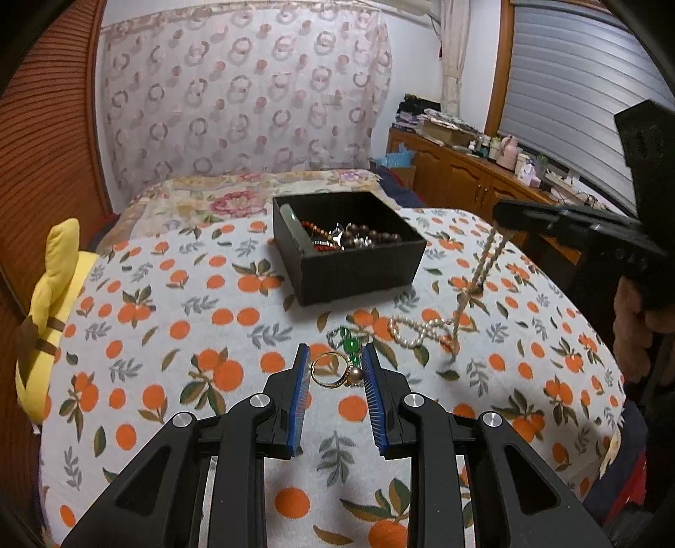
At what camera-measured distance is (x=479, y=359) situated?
20.9cm

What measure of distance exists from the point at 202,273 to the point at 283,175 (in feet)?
3.904

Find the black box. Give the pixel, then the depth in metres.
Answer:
[363,274], 0.238 metres

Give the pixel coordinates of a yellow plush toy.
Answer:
[51, 295]

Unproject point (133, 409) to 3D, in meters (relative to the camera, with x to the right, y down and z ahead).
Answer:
(-0.154, 0.093, 0.135)

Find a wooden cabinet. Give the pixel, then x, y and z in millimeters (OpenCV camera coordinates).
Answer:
(464,181), at (819, -676, 1423)

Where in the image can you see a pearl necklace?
(422, 331)

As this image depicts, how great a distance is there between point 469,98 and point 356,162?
1.182 meters

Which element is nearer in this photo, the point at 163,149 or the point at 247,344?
the point at 247,344

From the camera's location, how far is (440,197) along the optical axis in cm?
165.5

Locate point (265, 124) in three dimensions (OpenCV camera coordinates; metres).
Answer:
(-0.550, -1.247, 1.659)

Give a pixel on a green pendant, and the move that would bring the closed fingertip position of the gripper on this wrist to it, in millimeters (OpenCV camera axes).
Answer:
[348, 344], offset (10, 12, 80)

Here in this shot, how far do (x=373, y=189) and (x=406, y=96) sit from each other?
1.347 metres

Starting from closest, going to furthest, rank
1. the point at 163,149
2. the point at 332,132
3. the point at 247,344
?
the point at 247,344, the point at 163,149, the point at 332,132

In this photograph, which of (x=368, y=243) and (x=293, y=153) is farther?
(x=293, y=153)

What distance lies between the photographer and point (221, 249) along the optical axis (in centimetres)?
29.1

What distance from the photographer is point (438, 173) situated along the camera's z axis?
1.612 metres

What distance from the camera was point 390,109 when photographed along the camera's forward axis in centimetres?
187.4

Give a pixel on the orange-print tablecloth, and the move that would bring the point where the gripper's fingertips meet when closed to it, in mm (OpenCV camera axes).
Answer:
(190, 337), offset (-126, 9, 64)

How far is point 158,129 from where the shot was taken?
131.8 centimetres

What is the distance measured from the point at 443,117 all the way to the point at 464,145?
0.829 feet

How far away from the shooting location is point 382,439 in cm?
6.9

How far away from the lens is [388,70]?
62.16 inches
